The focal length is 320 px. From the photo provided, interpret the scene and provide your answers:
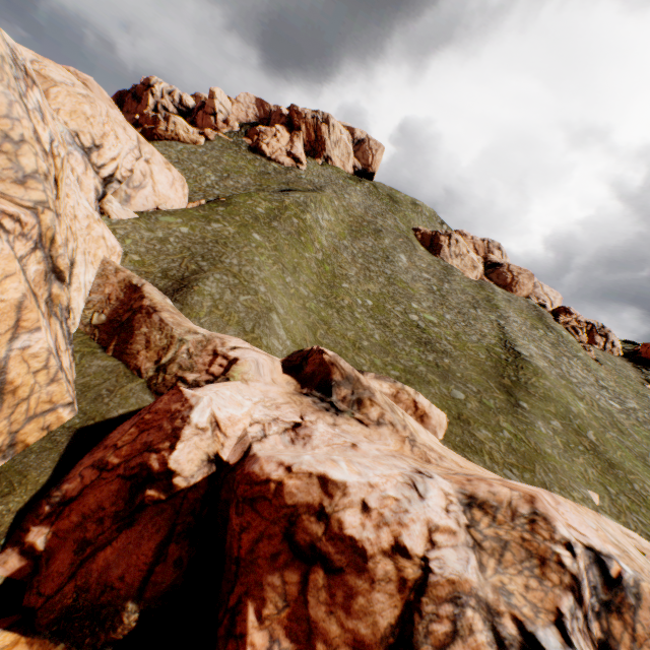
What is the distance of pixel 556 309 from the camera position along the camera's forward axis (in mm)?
61531

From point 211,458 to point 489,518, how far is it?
368 inches

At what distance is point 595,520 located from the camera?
40.2 ft

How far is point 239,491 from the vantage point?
29.6ft

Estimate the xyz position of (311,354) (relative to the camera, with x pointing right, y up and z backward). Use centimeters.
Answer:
(-88, -193, -2095)

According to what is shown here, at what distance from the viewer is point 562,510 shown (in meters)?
11.5

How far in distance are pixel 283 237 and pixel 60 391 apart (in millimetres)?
27843

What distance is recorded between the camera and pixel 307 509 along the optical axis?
852cm

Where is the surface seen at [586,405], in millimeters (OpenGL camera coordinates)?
(26580, -8206, -33031)

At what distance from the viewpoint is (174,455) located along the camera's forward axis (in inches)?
423

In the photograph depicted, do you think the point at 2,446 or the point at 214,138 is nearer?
the point at 2,446

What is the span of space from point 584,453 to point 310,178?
6329 cm

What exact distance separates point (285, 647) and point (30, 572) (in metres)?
7.89

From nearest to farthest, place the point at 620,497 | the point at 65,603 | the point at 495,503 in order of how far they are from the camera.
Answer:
the point at 65,603 → the point at 495,503 → the point at 620,497

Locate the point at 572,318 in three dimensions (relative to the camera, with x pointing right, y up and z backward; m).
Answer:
(45.04, 1.20, -59.19)

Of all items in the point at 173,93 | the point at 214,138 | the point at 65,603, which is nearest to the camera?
the point at 65,603

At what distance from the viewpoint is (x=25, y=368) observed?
11406 millimetres

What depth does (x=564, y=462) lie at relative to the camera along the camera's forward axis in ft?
77.7

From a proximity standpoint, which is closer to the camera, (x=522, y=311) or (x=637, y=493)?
(x=637, y=493)

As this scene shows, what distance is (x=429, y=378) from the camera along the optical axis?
28.7 m

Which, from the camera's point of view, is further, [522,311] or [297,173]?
[297,173]

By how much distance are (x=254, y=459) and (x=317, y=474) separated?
2.29 meters

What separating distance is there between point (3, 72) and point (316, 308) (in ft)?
78.6
